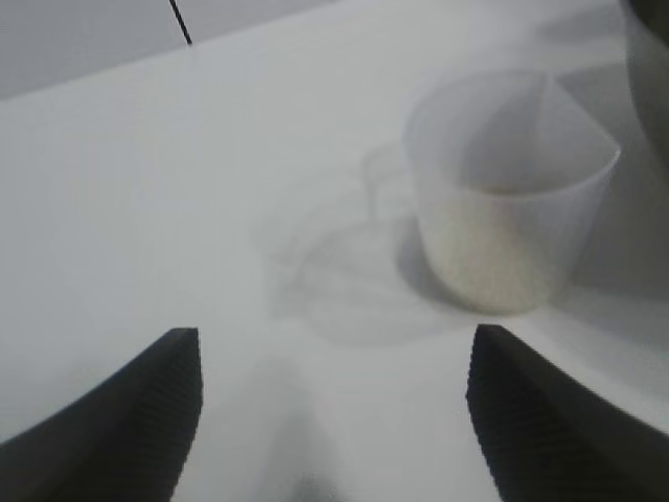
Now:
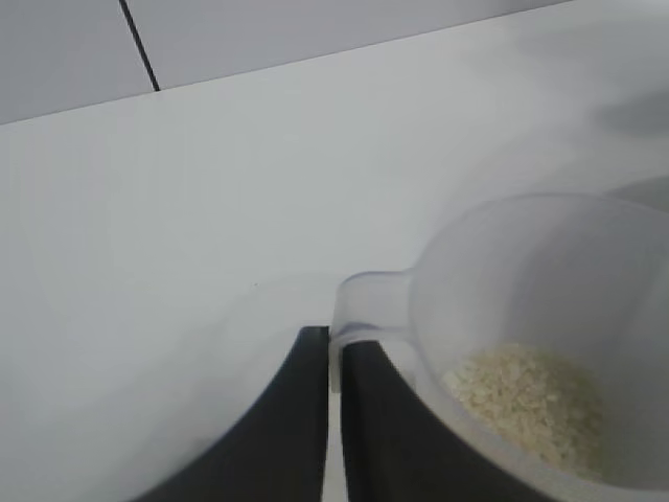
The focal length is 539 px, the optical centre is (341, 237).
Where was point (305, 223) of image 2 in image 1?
[316, 119]
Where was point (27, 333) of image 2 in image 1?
[125, 208]
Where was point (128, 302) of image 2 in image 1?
[193, 183]
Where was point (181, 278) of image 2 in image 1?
[229, 164]
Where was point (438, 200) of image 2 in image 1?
[415, 93]
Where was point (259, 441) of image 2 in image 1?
on the gripper
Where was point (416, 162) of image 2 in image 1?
[398, 69]
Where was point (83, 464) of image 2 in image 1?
[182, 275]
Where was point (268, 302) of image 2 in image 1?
[294, 173]
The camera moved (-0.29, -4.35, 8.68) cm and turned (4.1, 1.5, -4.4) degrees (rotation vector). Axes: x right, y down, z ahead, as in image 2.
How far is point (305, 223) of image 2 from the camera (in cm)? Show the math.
Match in image 1: (316, 119)
Lens distortion: small
Corrected for the turn = (316, 119) rotated by (-4.1, -1.5, 4.4) degrees = (310, 157)
Parallax in y = 157 - 223 = -66 px
Pixels from centre = 157 - 237 = -80 px
Depth = (focal length * move down - pixels from centre * move ahead) / parallax = (539 * (-4.35) - (-80) * 8.68) / (-66) = (-2344.65 - (-694.4)) / (-66) = -1650.25 / (-66) = 25.0 cm
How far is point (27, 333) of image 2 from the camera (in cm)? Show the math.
Match in image 1: (125, 208)
Lens distortion: small
Corrected for the turn = (125, 208) rotated by (-4.1, -1.5, 4.4) degrees = (110, 229)
Parallax in y = 229 - 333 = -104 px
Pixels from centre = 229 - 237 = -8 px
Depth = (focal length * move down - pixels from centre * move ahead) / parallax = (539 * (-4.35) - (-8) * 8.68) / (-104) = (-2344.65 - (-69.44)) / (-104) = -2275.21 / (-104) = 21.9 cm
